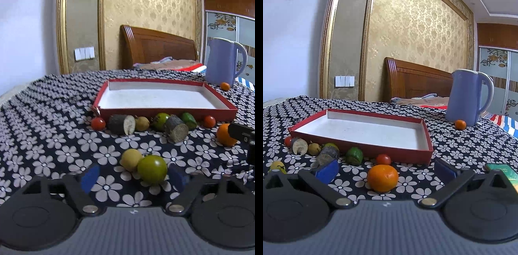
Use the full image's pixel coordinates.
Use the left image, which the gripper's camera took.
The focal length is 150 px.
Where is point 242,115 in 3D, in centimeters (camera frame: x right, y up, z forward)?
(32.3, 3.5, 32.0)

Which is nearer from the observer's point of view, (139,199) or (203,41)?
(139,199)

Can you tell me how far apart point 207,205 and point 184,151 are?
0.16 metres

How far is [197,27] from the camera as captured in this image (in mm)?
2193

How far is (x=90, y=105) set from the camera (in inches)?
13.91

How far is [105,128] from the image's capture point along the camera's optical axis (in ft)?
0.89

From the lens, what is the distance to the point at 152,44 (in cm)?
143.4

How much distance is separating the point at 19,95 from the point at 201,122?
0.67 m

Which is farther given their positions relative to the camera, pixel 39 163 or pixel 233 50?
pixel 233 50

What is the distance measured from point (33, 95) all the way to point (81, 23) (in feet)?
2.55

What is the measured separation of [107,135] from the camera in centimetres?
24.4

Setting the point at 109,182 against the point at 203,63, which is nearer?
the point at 109,182

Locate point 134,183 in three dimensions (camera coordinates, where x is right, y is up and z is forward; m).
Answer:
(0.007, -0.066, 0.165)

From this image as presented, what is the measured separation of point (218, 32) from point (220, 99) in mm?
3630

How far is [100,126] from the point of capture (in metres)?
0.26

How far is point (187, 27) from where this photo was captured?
1.99m

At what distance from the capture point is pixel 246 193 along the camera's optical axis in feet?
0.19
